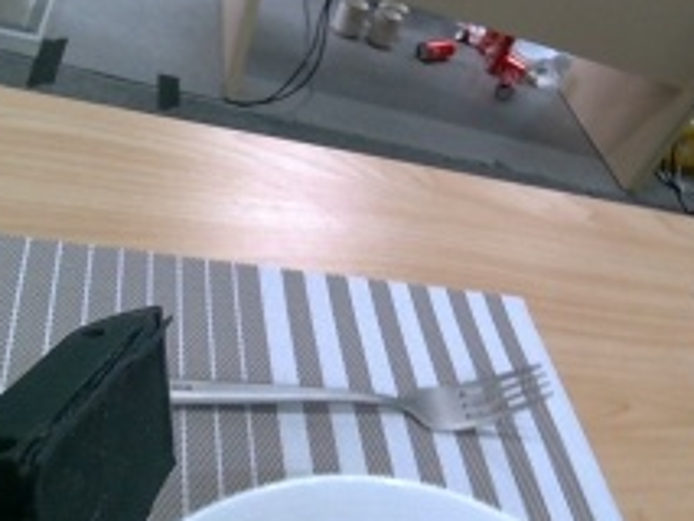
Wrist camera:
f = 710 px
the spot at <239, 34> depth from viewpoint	1715 millimeters
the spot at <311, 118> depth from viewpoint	1801 millimeters
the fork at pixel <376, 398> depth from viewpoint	303 millimeters
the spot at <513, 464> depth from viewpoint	303 millimeters
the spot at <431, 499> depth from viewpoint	234 millimeters
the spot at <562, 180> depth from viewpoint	1967 millimeters
